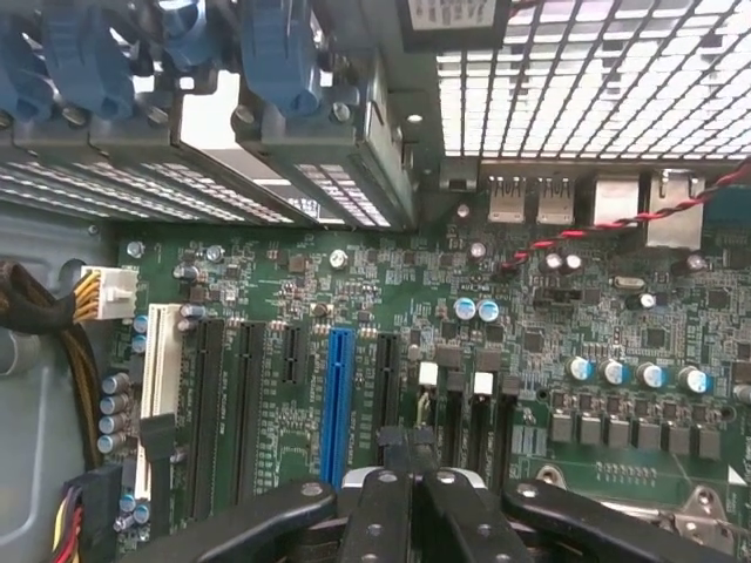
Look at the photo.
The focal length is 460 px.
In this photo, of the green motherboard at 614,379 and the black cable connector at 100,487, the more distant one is the black cable connector.
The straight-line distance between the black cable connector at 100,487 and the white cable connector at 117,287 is 89mm.
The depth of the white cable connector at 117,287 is 206mm.
